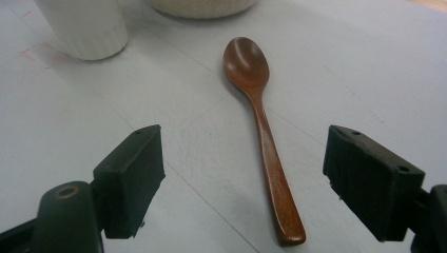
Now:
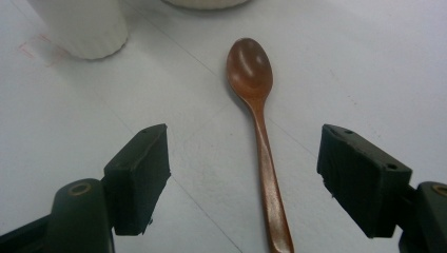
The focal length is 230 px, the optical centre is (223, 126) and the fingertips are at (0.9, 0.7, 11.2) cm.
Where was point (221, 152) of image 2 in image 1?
[220, 139]
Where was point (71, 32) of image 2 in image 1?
[73, 29]
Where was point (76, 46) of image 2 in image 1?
[77, 46]
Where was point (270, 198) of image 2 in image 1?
[275, 182]
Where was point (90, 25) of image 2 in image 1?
[91, 23]
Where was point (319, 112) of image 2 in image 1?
[319, 101]
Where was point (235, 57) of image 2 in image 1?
[231, 52]
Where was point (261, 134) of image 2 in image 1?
[261, 120]
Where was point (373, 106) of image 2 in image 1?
[372, 96]
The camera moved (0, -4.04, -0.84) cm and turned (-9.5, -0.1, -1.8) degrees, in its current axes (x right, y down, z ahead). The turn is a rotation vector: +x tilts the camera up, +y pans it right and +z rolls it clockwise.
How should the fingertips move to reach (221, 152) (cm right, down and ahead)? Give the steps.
Same point in image 1: (220, 139)
Lens distortion: small
Without the rotation = (220, 139) rotated by (9.5, 0.1, 1.8) degrees = (221, 101)
Disparity in y = 101 - 152 = -51 px
Pixels from centre = 101 - 126 = -25 px
Depth = (focal length * move down - pixels from centre * move ahead) / disparity = (230 * (-4.04) - (-25) * (-0.84)) / (-51) = (-929.2 - 21) / (-51) = -950.2 / (-51) = 18.6 cm
Right of the camera = (x - centre x) * depth / focal length = (221 - 223) * 18.6 / 230 = -0.2 cm
Down from the camera = (y - centre y) * depth / focal length = (152 - 126) * 18.6 / 230 = 2.1 cm
From the fingertips = (right, down, depth) - fingertips = (-0.2, 2.1, 18.6) - (0.9, 0.7, 11.2) = (-1.1, 1.4, 7.4) cm
Between the fingers? no
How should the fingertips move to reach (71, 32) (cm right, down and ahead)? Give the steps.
Same point in image 1: (73, 29)
Lens distortion: small
Without the rotation = (73, 29) rotated by (9.5, 0.1, 1.8) degrees = (64, -25)
Disparity in y = -25 - 32 = -57 px
Pixels from centre = -25 - 126 = -151 px
Depth = (focal length * move down - pixels from centre * move ahead) / disparity = (230 * (-4.04) - (-151) * (-0.84)) / (-57) = (-929.2 - 126.84) / (-57) = -1056.04 / (-57) = 18.5 cm
Right of the camera = (x - centre x) * depth / focal length = (71 - 223) * 18.5 / 230 = -12.2 cm
Down from the camera = (y - centre y) * depth / focal length = (32 - 126) * 18.5 / 230 = -7.6 cm
From the fingertips = (right, down, depth) - fingertips = (-12.2, -7.6, 18.5) - (0.9, 0.7, 11.2) = (-13.1, -8.3, 7.3) cm
Between the fingers? no
